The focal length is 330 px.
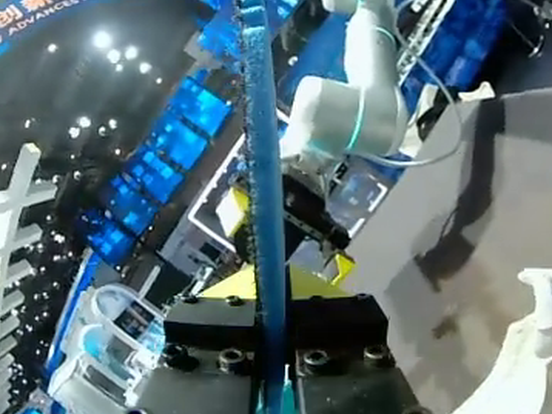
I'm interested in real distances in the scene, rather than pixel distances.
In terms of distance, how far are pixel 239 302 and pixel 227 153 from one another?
6326 millimetres

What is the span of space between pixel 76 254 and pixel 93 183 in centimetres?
179.8

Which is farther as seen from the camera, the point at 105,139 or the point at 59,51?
the point at 105,139

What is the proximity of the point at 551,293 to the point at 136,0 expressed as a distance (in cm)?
568.5

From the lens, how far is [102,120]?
5524 millimetres

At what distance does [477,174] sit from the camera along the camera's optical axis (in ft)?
1.841

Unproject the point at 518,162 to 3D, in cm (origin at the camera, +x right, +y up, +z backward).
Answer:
(41.4, 5.7, -44.2)

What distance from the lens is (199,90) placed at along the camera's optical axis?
5.951 metres

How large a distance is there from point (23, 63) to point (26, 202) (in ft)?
8.594

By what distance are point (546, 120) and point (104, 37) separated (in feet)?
18.331

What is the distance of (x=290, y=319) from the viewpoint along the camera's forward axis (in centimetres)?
8.4

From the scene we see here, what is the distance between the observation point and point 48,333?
235.93 inches

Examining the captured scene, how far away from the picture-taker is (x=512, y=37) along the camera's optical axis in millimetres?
1985

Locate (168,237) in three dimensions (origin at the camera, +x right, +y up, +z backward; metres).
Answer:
(-2.263, -0.709, -6.687)

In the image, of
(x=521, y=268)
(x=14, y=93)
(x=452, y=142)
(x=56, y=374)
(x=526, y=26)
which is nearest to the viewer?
(x=521, y=268)

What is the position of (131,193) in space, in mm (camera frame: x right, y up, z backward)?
(-3049, 198, -6460)

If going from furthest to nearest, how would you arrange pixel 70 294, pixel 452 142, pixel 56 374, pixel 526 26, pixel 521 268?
pixel 70 294, pixel 56 374, pixel 526 26, pixel 452 142, pixel 521 268

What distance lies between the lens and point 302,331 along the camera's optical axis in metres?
0.076

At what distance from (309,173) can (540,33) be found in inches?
103.22

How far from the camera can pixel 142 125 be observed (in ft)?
20.351

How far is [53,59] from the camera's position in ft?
12.217

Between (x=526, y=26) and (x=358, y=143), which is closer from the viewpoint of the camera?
(x=358, y=143)
